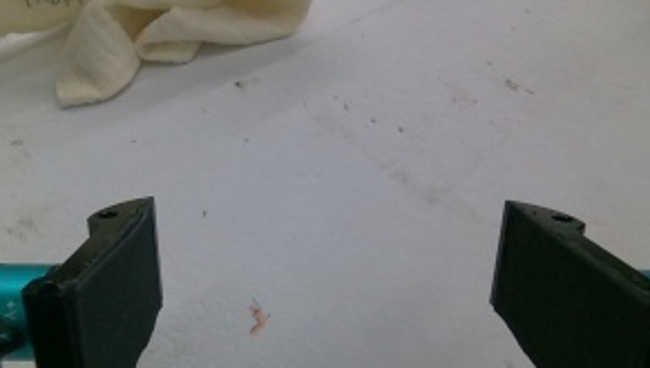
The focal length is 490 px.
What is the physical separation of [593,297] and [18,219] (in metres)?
0.206

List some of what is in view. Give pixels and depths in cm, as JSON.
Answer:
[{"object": "tiny orange fleck", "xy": [260, 320], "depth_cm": 17.2}, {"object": "cloth", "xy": [150, 5], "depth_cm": 24.9}]

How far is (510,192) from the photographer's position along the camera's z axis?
0.728 feet

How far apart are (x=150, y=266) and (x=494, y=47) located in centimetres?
26.2

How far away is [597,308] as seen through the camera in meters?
0.078

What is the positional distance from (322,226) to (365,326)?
0.153 feet

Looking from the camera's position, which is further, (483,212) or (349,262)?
(483,212)

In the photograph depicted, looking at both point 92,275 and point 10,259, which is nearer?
point 92,275

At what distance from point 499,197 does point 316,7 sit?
17.7 cm

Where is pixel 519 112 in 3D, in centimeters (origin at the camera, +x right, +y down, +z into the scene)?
(9.8, -3.6, 25.9)

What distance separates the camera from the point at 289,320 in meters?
0.173

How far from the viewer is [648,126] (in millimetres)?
259

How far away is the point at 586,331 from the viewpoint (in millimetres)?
81

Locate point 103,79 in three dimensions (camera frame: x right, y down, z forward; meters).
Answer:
(-0.116, -0.055, 0.246)

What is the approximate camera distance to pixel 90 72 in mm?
244

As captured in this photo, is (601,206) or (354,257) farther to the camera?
(601,206)

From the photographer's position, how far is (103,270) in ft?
0.240

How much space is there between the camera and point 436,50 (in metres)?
0.294
